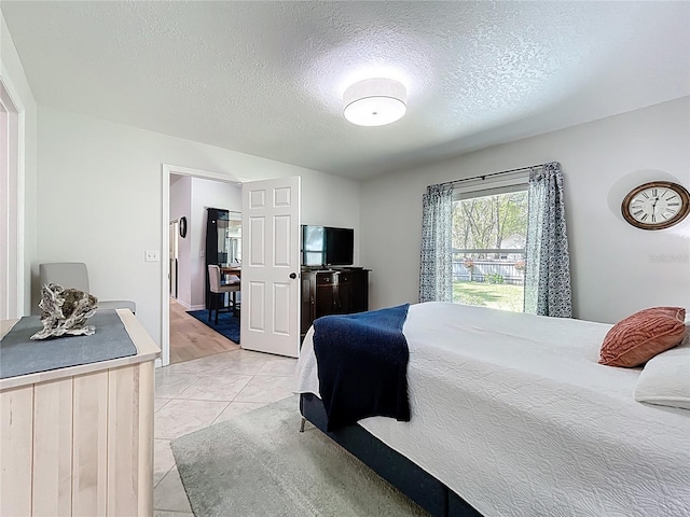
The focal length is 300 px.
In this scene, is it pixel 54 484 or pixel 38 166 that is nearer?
pixel 54 484

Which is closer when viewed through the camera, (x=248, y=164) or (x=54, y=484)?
(x=54, y=484)

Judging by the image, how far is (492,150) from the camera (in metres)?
3.45

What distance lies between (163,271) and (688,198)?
15.2 feet

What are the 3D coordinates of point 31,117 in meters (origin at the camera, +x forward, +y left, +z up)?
(2.36, 2.45, 1.10)

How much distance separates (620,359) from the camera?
1.15 metres

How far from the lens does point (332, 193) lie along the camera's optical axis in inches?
187

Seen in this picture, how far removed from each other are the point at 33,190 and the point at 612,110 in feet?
15.9

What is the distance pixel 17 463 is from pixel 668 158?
3.99 metres

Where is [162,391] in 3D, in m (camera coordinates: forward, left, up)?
(2.51, 1.52, -1.11)

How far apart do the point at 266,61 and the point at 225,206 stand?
4.81 meters

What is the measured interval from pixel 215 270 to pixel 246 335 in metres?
1.92

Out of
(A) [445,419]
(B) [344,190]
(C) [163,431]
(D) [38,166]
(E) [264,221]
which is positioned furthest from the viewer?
(B) [344,190]

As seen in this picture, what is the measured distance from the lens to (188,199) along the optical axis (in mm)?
6008

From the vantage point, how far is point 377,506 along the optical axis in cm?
136

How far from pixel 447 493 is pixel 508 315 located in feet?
4.35

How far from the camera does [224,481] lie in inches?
59.1

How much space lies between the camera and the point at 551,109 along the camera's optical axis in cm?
253

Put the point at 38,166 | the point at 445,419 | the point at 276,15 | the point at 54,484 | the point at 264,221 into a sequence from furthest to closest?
the point at 264,221
the point at 38,166
the point at 276,15
the point at 445,419
the point at 54,484

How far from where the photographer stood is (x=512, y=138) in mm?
3186

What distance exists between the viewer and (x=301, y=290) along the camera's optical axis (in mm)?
3762

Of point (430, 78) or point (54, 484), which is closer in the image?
point (54, 484)

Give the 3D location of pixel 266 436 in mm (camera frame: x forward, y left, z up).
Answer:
(1869, 483, -1104)
